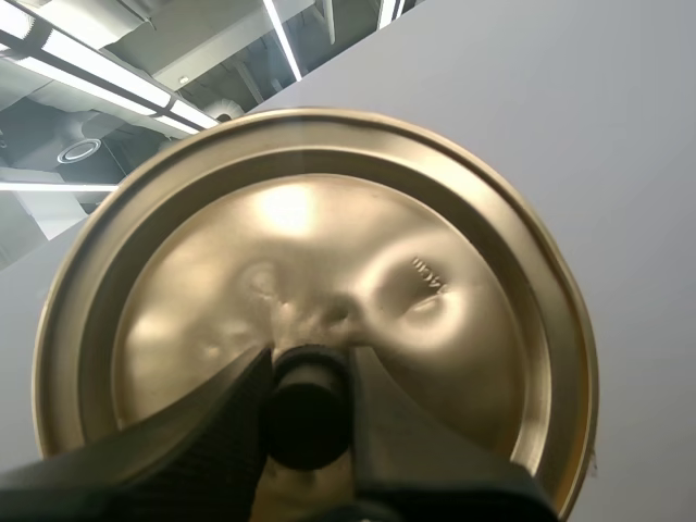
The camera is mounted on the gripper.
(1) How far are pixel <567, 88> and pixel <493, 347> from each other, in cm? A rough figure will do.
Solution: 34 cm
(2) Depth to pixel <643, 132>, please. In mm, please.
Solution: 371 mm
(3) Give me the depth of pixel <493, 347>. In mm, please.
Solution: 139 mm
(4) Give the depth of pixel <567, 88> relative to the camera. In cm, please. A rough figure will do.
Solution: 38 cm
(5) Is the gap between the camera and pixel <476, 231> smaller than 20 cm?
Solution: yes
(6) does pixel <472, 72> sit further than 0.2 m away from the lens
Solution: yes
